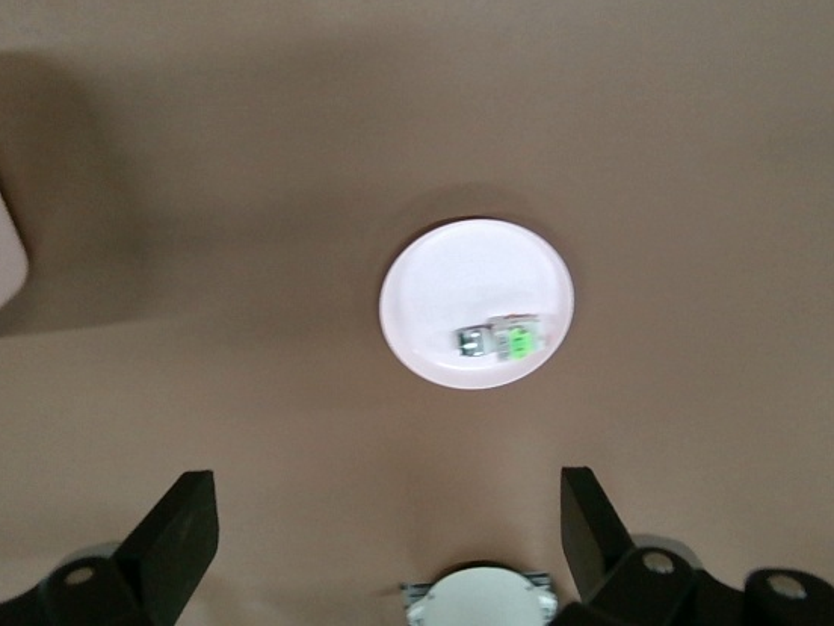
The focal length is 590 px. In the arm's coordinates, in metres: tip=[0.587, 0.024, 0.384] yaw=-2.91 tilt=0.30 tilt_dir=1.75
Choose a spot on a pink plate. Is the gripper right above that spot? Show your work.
Pink plate: at (455, 278)
Going straight down, the gripper lands at: (416, 157)
Error right in the picture ≈ 0.036 m
Error up in the picture ≈ -0.117 m
Picture right, in the arm's axes = (cos(yaw), sin(yaw)) = (cos(-2.91), sin(-2.91)) = (-0.973, -0.230)
Picture up, in the arm's axes = (-sin(yaw), cos(yaw)) = (0.230, -0.973)
Move = error right · picture right + error up · picture up = 0.036 · (-0.973, -0.230) + (-0.117) · (0.230, -0.973) = (-0.062, 0.106) m
New position = tip + move = (0.587, 0.024) + (-0.062, 0.106) = (0.525, 0.130) m
Distance to move = √((-0.062)² + 0.106²) = 0.123 m
Lined up (within 0.02 m)? 0.123 ≥ 0.02, so no
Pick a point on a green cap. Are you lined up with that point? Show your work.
Green cap: at (499, 340)
Going straight down, the gripper lands at: (416, 157)
Error right in the picture ≈ 0.078 m
Error up in the picture ≈ -0.176 m
Picture right, in the arm's axes = (cos(yaw), sin(yaw)) = (cos(-2.91), sin(-2.91)) = (-0.973, -0.230)
Picture up, in the arm's axes = (-sin(yaw), cos(yaw)) = (0.230, -0.973)
Move = error right · picture right + error up · picture up = 0.078 · (-0.973, -0.230) + (-0.176) · (0.230, -0.973) = (-0.116, 0.153) m
New position = tip + move = (0.587, 0.024) + (-0.116, 0.153) = (0.471, 0.177) m
Distance to move = √((-0.116)² + 0.153²) = 0.192 m
Lined up (within 0.02 m)? 0.192 ≥ 0.02, so no
